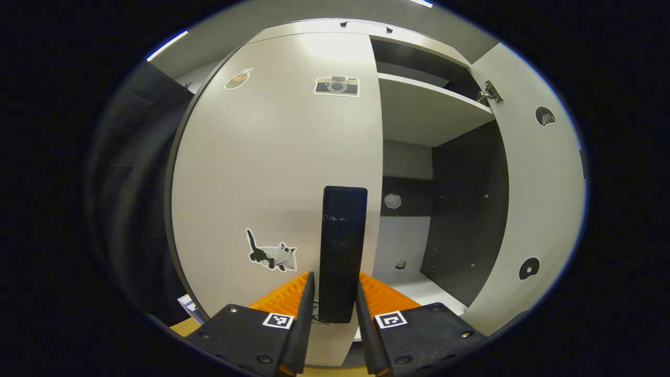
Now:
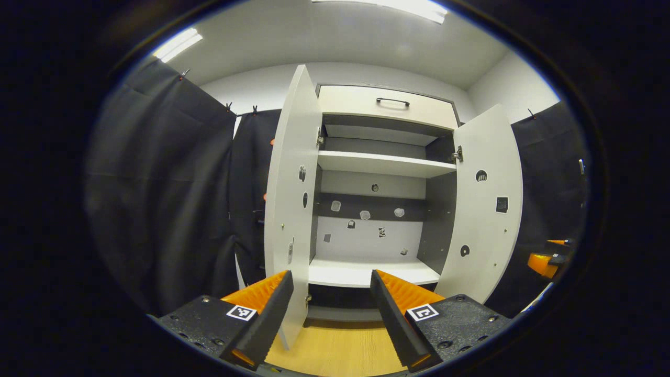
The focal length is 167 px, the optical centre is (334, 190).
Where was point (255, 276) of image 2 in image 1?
hidden
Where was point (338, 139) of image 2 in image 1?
hidden
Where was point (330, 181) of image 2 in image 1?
hidden
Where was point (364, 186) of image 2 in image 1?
hidden
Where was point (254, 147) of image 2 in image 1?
hidden
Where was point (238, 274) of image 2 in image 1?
hidden
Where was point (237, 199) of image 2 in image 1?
hidden
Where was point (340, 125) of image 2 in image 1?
hidden
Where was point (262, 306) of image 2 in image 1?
on the gripper
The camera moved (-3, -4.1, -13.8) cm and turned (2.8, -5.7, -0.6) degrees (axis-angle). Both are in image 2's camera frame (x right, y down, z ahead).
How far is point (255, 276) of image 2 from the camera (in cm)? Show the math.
In image 1: hidden, so can't triangulate
Estimated depth ≈ 85.4 cm
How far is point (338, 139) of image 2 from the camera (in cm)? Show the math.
In image 1: hidden, so can't triangulate
Estimated depth ≈ 66.0 cm
